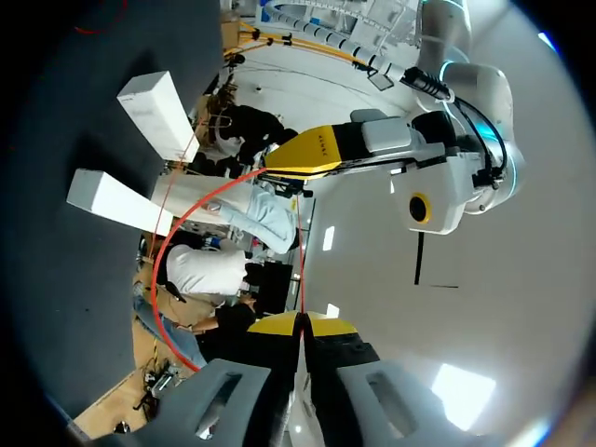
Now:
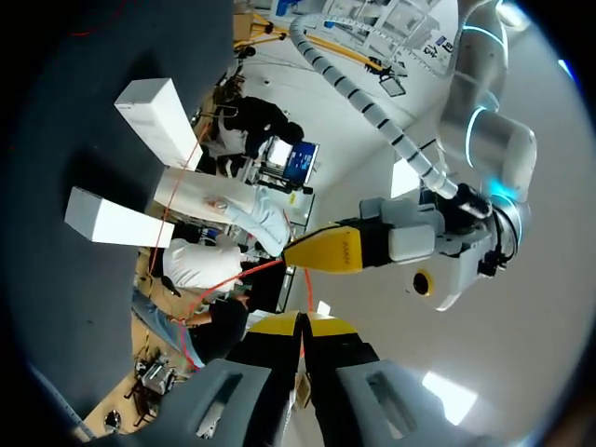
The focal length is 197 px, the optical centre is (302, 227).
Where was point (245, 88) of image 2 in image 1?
[237, 96]
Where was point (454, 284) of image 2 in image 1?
[451, 192]
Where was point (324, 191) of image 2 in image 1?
[324, 195]
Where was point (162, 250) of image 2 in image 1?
[165, 255]
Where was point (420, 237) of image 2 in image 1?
[394, 129]
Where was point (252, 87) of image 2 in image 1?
[245, 94]
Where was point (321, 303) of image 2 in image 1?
[330, 305]
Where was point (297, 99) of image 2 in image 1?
[290, 103]
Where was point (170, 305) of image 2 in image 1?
[177, 315]
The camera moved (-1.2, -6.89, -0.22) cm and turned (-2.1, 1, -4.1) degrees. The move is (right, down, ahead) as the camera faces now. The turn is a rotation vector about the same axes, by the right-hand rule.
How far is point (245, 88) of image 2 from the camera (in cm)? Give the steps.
In image 1: (237, 96)
Lens distortion: too large to triangulate
Depth ≈ 237.5 cm
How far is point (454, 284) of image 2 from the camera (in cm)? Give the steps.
In image 1: (451, 192)
Lens distortion: too large to triangulate
Depth ≈ 11.9 cm
